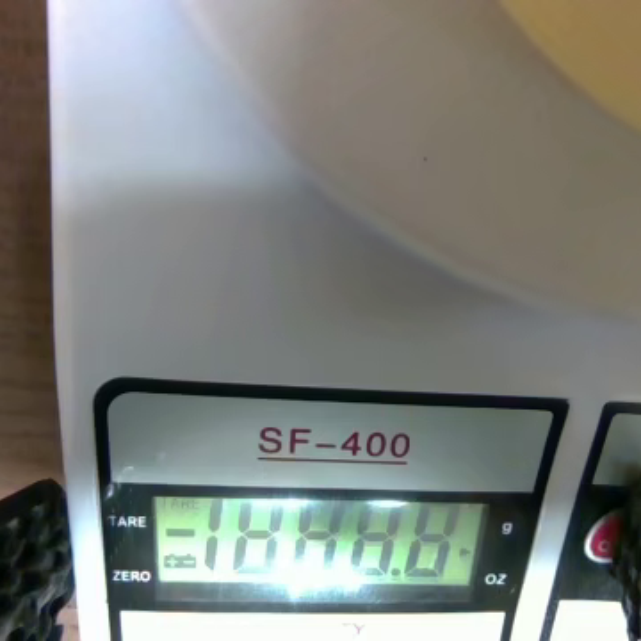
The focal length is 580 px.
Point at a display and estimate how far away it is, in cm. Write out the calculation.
Location: (310, 543)
Edges: (156, 540), (478, 547)
Apparent size = √((478 − 156)² + (547 − 540)²) = 322 px
True size ≈ 5.1 cm
Depth = focal length × true size / apparent size = 580 × 5.1 / 322 = 9.2 cm
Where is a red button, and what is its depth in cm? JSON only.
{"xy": [604, 535], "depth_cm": 9.5}
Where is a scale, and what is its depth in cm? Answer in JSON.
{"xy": [355, 430], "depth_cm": 8.4}
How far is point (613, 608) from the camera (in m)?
0.101
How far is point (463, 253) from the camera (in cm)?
7.0
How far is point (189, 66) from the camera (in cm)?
6.9
